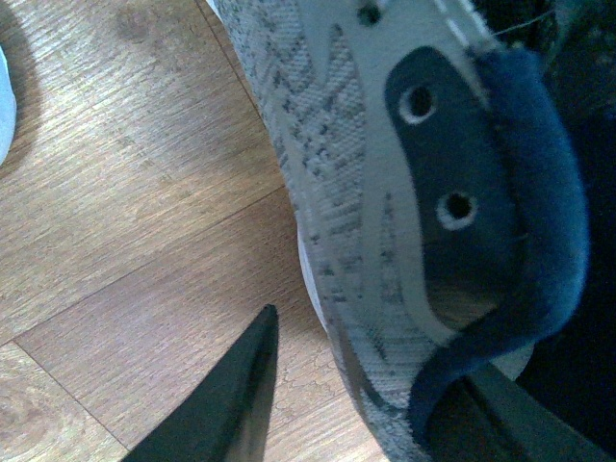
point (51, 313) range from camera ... 15.1 cm
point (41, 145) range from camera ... 13.2 cm
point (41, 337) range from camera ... 15.3 cm
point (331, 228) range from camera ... 7.0 cm
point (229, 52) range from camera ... 13.3 cm
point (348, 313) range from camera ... 7.2 cm
